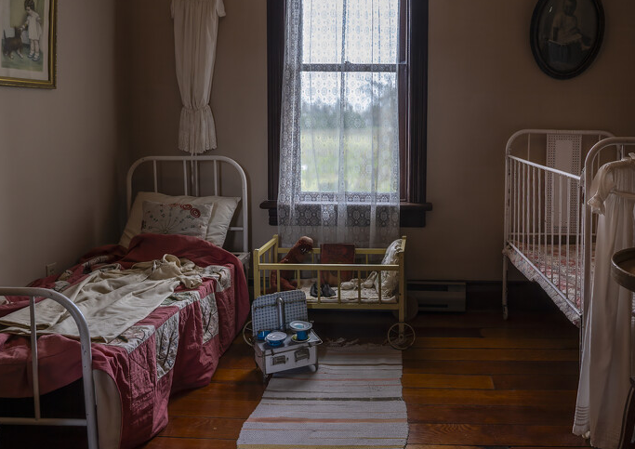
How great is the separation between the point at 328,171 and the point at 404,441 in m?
2.03

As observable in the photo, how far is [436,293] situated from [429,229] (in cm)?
40

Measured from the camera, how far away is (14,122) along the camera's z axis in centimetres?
342

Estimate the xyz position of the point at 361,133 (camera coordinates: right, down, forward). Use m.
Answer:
(0.25, -0.53, 4.43)

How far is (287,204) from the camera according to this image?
4.47 meters

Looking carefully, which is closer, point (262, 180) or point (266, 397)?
point (266, 397)

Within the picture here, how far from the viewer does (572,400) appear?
125 inches

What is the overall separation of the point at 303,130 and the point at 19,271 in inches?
70.4

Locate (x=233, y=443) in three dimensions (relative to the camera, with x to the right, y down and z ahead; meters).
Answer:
(-0.31, 0.80, 2.77)

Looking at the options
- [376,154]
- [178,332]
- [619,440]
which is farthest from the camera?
[376,154]

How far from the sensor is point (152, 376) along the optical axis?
2788 mm

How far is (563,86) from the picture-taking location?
451 cm

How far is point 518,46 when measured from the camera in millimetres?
4513

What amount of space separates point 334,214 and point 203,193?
2.78 ft

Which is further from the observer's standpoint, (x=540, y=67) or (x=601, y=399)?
(x=540, y=67)

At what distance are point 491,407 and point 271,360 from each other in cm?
97

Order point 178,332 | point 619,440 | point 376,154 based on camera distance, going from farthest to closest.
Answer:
1. point 376,154
2. point 178,332
3. point 619,440

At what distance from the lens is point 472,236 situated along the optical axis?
15.2ft

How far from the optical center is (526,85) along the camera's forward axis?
4.53 m

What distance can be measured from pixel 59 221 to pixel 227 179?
1.14 m

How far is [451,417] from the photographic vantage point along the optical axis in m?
3.00

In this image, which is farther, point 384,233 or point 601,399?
point 384,233

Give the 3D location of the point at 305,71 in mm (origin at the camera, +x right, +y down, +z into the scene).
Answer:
(-70, -889, 4461)
